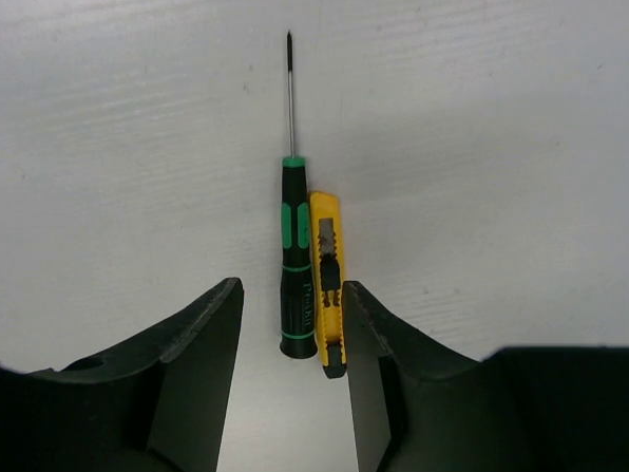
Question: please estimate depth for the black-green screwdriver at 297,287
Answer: 7.6 inches.

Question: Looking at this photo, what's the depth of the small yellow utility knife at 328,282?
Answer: 7.9 inches.

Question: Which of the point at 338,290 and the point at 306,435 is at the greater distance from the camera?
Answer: The point at 306,435.

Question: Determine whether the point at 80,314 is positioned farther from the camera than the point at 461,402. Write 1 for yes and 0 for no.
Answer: 1

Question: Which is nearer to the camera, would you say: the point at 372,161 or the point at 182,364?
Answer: The point at 182,364.

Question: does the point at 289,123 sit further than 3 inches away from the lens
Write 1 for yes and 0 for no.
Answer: 1

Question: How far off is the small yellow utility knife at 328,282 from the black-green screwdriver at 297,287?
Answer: 0.7 inches.

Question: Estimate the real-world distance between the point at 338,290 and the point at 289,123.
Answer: 3.3 inches.

